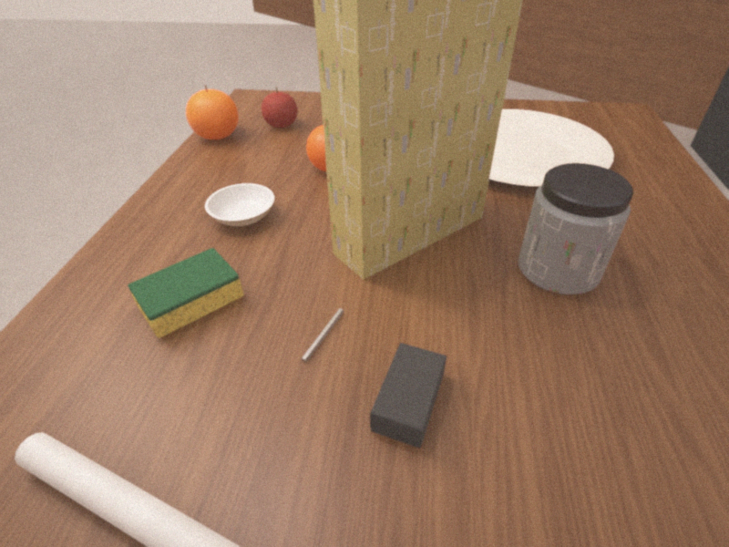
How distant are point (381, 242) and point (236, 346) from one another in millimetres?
178

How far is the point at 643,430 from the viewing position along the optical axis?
0.359 m

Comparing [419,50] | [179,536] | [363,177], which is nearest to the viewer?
[179,536]

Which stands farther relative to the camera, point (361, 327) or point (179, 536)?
point (361, 327)

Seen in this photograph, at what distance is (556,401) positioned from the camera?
0.380 m

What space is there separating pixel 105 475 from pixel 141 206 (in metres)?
0.392

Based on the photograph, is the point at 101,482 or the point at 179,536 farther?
the point at 101,482

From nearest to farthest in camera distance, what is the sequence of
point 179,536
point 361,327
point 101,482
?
point 179,536 < point 101,482 < point 361,327

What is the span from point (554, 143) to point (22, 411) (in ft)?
2.449

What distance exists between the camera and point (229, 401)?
38.4cm

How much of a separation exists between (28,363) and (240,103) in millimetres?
617

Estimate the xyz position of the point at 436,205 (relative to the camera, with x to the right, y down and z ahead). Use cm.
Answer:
(7.9, -7.5, 50.5)

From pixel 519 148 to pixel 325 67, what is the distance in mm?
427

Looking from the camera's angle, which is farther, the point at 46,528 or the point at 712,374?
the point at 712,374

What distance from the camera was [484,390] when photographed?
389 mm

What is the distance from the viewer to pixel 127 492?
0.305 meters

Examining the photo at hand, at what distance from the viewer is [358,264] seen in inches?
19.25

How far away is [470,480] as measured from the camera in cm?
33.2

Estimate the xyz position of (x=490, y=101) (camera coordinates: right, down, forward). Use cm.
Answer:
(12.9, -17.5, 46.9)

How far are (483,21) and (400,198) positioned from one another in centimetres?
17.1

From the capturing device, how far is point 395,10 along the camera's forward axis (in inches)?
13.52

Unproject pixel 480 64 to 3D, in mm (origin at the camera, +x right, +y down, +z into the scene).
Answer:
(109, -196, 431)

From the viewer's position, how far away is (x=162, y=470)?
13.41 inches
